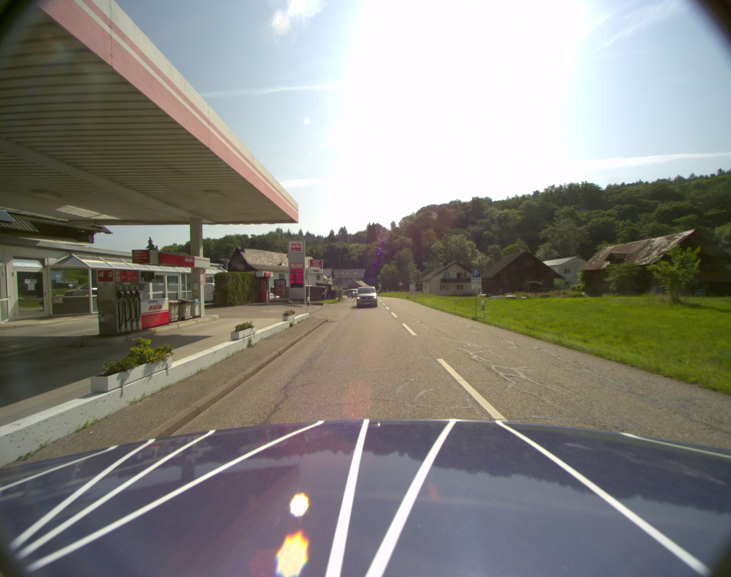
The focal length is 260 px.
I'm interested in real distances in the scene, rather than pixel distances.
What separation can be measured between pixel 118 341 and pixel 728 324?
24606 millimetres

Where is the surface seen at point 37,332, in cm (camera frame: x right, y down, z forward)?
(-1250, 154, 973)

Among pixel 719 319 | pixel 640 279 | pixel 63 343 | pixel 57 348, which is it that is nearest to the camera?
pixel 57 348

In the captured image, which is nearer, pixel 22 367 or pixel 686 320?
pixel 22 367

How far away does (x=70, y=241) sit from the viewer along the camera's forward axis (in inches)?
878

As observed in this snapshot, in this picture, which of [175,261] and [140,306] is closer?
[140,306]

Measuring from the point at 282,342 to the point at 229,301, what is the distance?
1262 centimetres

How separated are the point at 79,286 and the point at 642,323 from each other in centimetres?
2797

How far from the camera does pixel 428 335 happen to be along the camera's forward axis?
33.7ft

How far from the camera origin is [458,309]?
76.2ft

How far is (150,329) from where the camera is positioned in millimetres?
8561

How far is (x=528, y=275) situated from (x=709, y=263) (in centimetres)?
1748

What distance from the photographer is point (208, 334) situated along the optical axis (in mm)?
9094

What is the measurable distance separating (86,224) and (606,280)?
53.4 m

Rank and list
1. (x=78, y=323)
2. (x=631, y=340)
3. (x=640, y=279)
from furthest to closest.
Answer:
1. (x=640, y=279)
2. (x=78, y=323)
3. (x=631, y=340)

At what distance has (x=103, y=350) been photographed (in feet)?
22.6

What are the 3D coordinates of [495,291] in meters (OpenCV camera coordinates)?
(21.42, 0.04, 42.73)

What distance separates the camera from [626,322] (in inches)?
511

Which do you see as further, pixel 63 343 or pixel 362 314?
pixel 362 314

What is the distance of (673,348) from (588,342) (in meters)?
2.03

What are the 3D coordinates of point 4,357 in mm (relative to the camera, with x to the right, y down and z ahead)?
(-9172, 1667, 6497)

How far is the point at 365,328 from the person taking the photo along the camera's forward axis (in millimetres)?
12342

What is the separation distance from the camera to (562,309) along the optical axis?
20376 millimetres
